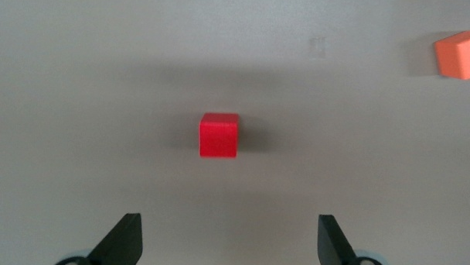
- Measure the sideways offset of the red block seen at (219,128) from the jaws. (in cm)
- Left: 3 centimeters
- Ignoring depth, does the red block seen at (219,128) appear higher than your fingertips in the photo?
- Yes
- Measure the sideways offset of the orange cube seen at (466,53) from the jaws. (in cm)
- Right: 28 centimeters
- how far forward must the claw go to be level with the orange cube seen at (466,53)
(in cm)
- ~22 centimeters
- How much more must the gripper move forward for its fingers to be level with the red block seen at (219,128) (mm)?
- ~229 millimeters
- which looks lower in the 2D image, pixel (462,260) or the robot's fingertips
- Pixel (462,260)
